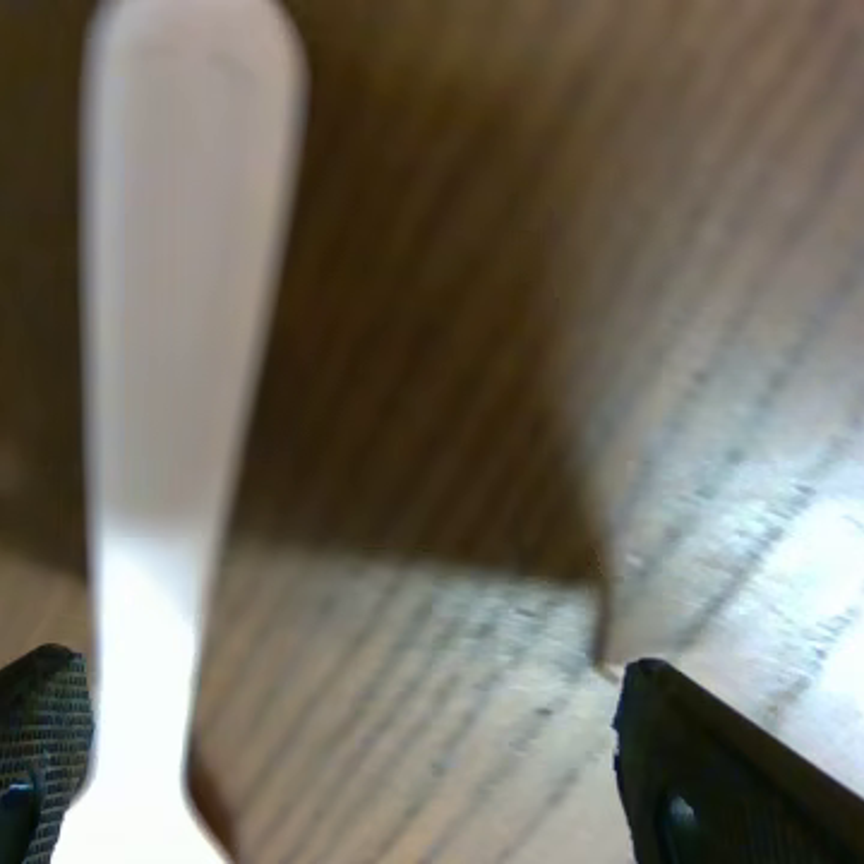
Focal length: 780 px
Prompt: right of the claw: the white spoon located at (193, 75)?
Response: No

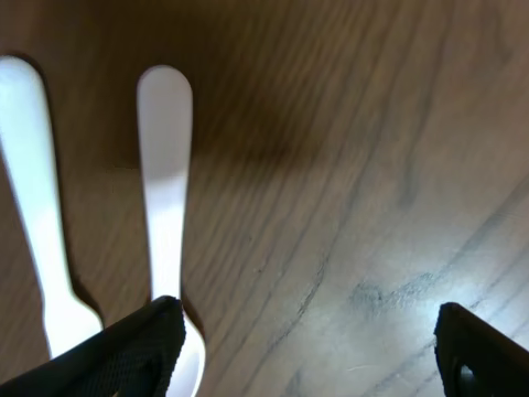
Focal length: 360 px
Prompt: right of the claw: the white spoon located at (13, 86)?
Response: No

